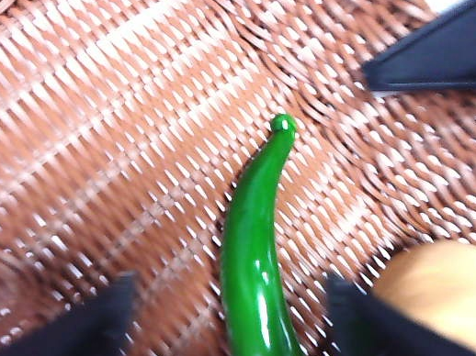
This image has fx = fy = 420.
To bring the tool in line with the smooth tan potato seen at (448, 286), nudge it right.
